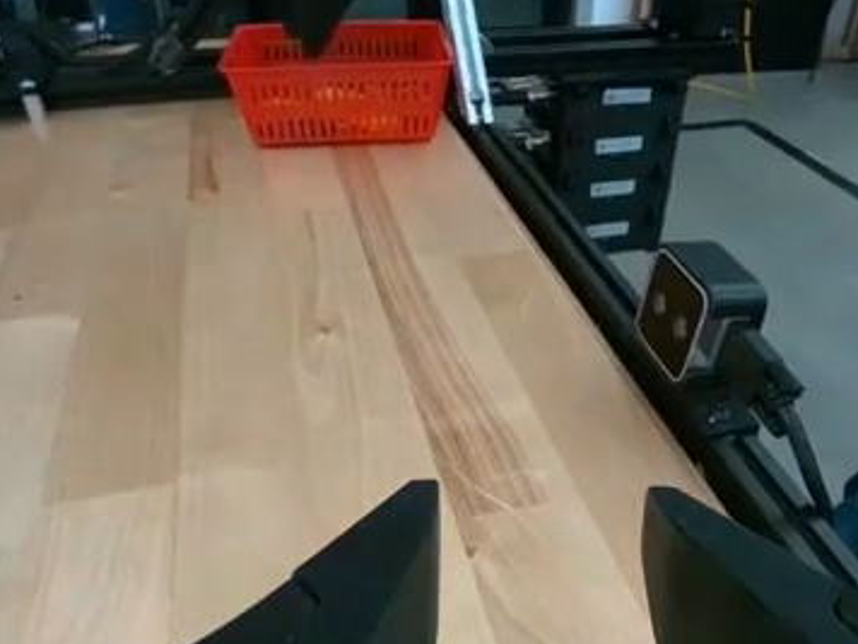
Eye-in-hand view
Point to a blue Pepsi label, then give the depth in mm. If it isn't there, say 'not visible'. not visible
